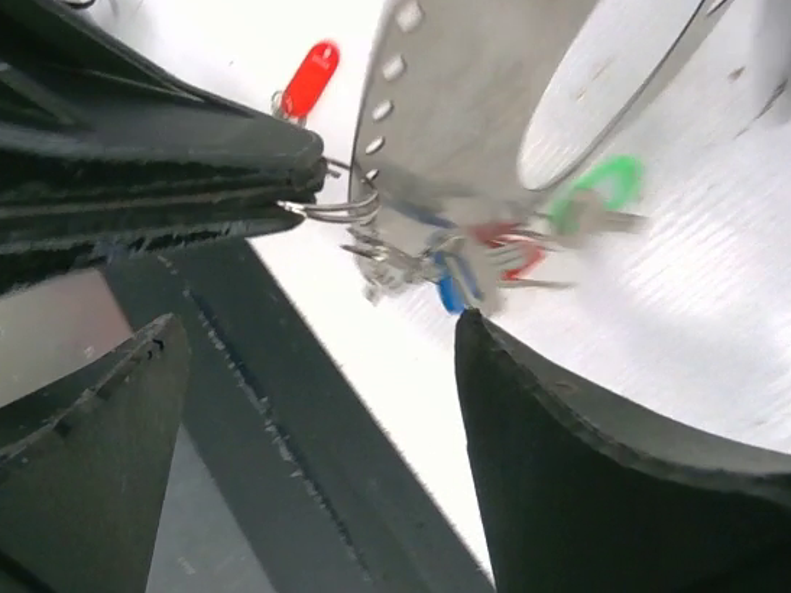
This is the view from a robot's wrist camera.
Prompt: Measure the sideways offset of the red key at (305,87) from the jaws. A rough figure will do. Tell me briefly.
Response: Estimate: 0.01 m left.

